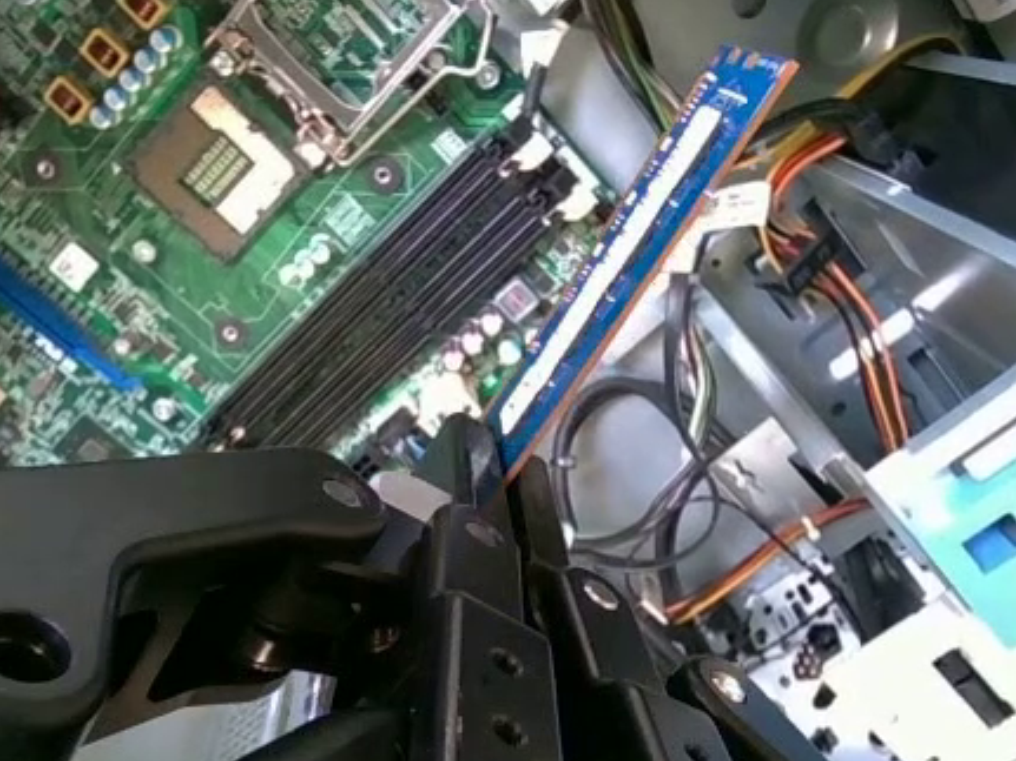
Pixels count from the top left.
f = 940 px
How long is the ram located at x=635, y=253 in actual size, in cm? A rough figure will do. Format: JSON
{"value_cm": 7}
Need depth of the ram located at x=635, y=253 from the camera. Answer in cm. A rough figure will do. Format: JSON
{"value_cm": 15}
